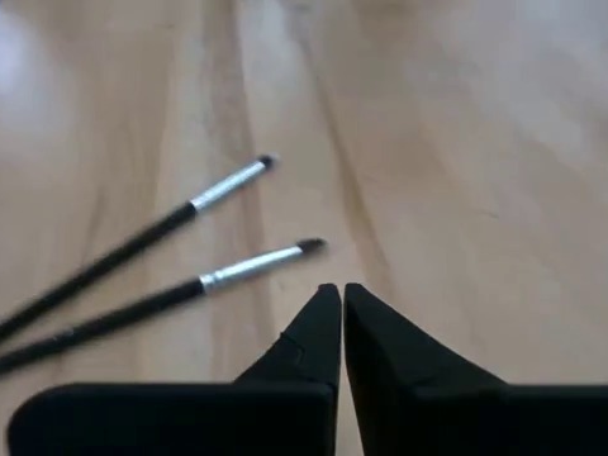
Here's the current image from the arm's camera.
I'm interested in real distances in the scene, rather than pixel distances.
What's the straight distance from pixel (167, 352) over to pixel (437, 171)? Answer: 15.5 cm
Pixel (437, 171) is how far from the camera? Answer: 21.3 cm
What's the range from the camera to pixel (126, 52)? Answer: 27.7 cm
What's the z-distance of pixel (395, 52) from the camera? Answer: 30.4 cm
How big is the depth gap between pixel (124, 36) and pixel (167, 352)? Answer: 15.6 cm
